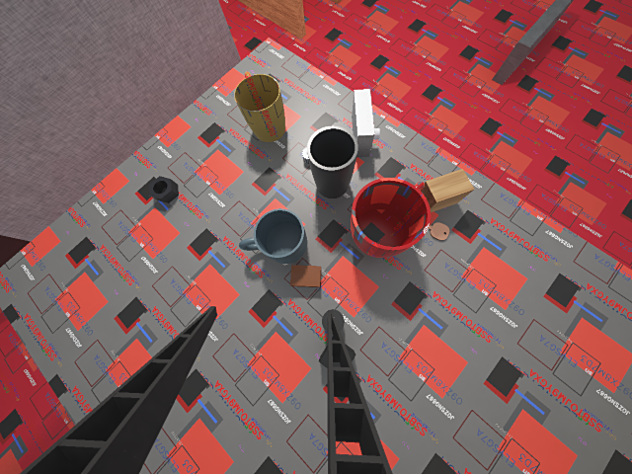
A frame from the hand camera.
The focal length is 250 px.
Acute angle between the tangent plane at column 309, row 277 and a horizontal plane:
0°
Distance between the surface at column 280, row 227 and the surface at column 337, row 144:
154 millimeters
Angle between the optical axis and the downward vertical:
16°
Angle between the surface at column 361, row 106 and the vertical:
90°
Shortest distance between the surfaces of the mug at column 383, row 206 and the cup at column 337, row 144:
32 millimeters
